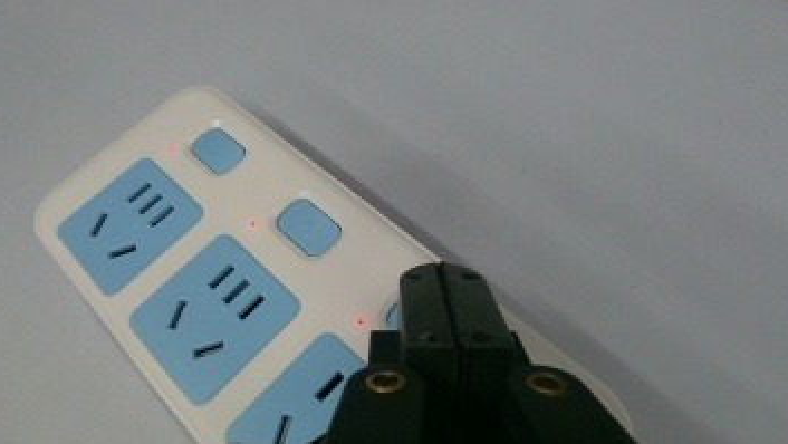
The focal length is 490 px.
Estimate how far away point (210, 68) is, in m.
0.20
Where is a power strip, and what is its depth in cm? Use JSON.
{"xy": [233, 262], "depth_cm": 12.4}
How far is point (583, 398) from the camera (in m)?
0.07
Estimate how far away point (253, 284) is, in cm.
12.1
